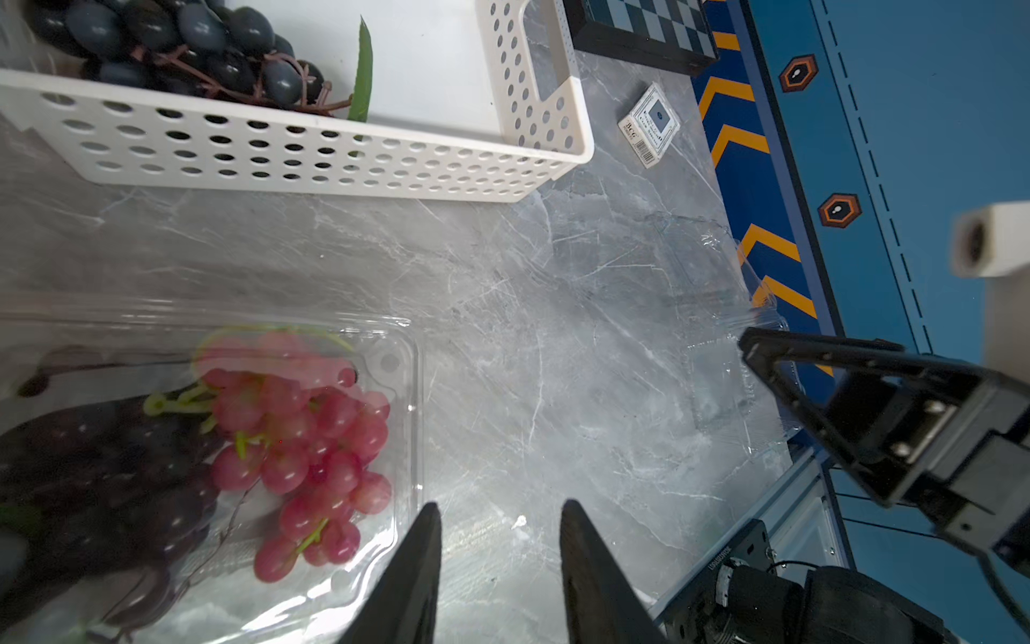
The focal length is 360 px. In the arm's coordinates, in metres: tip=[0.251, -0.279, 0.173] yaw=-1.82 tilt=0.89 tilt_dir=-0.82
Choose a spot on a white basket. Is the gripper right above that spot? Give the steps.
White basket: pixel (130, 137)
Where the gripper would land: (385, 470)
Offset right in the image ≈ -0.116 m
Offset up in the image ≈ 0.131 m
Image right, in the arm's axes = (cos(yaw), sin(yaw)) = (cos(-1.82), sin(-1.82)) = (-0.247, -0.969)
Image up, in the arm's axes = (-sin(yaw), cos(yaw)) = (0.969, -0.247)
Move = offset right × image right + offset up × image up = -0.116 × (-0.247, -0.969) + 0.131 × (0.969, -0.247) = (0.156, 0.080) m
Target = tip + move = (0.251, -0.279) + (0.156, 0.080) = (0.407, -0.199) m
Distance to move = √(0.156² + 0.080²) = 0.175 m
Lined up (within 0.02 m)? 0.175 ≥ 0.02, so no
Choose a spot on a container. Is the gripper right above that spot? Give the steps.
Container: pixel (83, 350)
Where the gripper would land: (385, 470)
Offset right in the image ≈ -0.128 m
Offset up in the image ≈ 0.053 m
Image right, in the arm's axes = (cos(yaw), sin(yaw)) = (cos(-1.82), sin(-1.82)) = (-0.247, -0.969)
Image up, in the arm's axes = (-sin(yaw), cos(yaw)) = (0.969, -0.247)
Move = offset right × image right + offset up × image up = -0.128 × (-0.247, -0.969) + 0.053 × (0.969, -0.247) = (0.083, 0.111) m
Target = tip + move = (0.251, -0.279) + (0.083, 0.111) = (0.334, -0.168) m
Distance to move = √(0.083² + 0.111²) = 0.139 m
Lined up (within 0.02 m)? 0.139 ≥ 0.02, so no
